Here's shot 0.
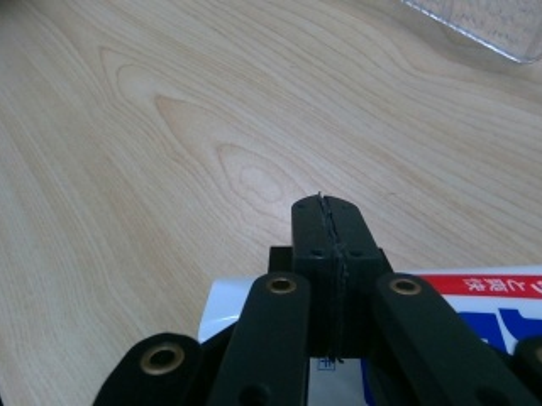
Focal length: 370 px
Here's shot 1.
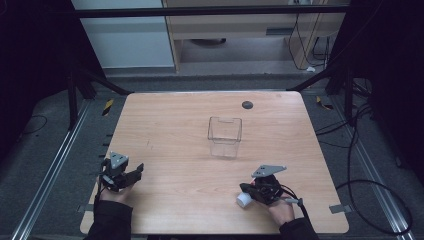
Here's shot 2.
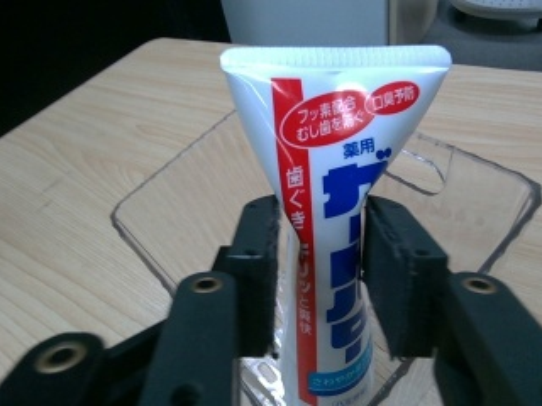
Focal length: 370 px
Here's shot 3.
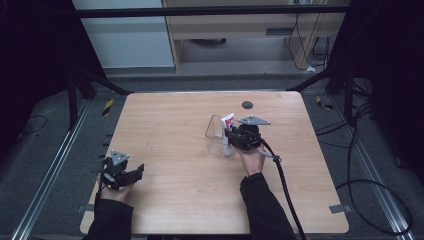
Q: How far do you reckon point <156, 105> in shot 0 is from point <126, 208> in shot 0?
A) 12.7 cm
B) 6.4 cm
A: B
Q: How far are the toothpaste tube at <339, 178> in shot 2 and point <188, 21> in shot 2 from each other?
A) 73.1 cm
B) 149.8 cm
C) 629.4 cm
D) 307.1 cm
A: B
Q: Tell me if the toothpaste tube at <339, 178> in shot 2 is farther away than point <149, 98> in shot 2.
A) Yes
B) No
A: B
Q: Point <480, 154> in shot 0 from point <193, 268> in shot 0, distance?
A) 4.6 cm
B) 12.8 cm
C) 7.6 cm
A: B
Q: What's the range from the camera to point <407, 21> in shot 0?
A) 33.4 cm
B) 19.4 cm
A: B
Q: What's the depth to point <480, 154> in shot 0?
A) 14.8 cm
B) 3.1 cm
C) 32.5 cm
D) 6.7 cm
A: A
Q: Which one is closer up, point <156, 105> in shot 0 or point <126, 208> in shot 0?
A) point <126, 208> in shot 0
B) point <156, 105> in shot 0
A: A
